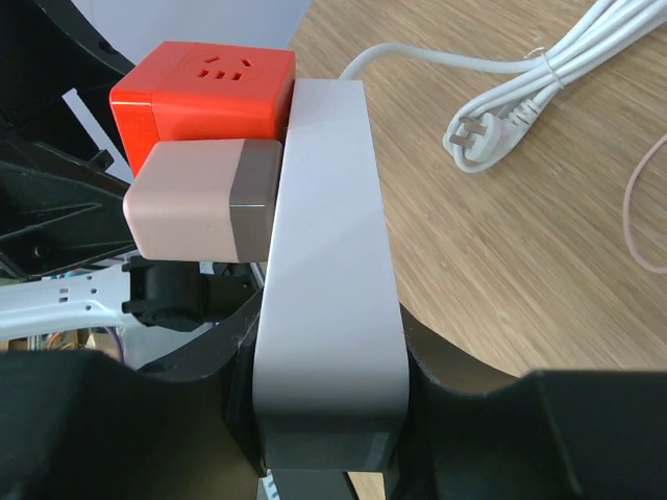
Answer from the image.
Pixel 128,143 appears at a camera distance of 144 millimetres.
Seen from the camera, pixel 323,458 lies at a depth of 90 millimetres.
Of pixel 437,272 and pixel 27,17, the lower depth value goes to pixel 27,17.
